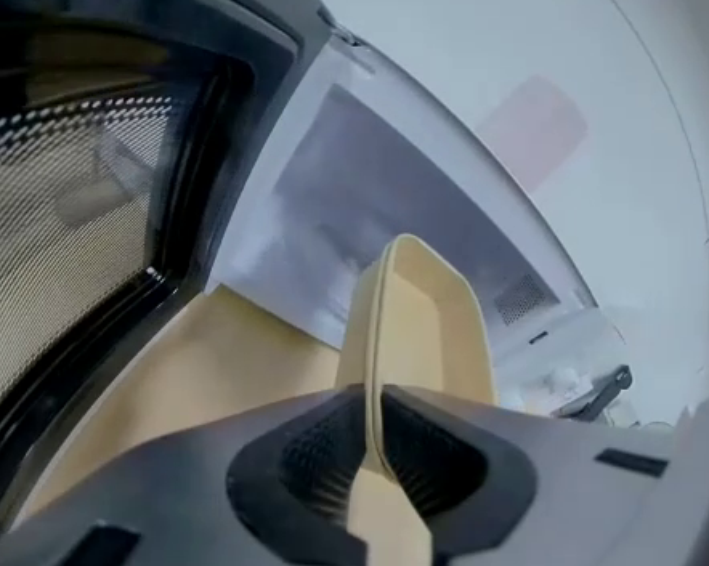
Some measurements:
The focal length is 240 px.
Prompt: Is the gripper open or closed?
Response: Closed on a container's wall

Prompt: From where the camera is, is the surface at column 456, row 358 the more distant one compared to the surface at column 477, row 444? Write 1 for yes and 0 for no.
Response: 1

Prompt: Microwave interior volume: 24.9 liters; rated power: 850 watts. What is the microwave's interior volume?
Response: The microwave's interior volume is 24.9 liters.

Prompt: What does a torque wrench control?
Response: How tightly a fastener is turned

Prompt: Camera distance of the container at column 425, row 318?
Response: Depth: 20.2 cm.

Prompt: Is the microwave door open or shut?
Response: The microwave door is open.

Prompt: Tell me which of the surface at column 449, row 305 and the surface at column 485, row 422 sits nearer to the lens.
Response: the surface at column 485, row 422

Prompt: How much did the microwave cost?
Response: I can't tell its price from a photo.

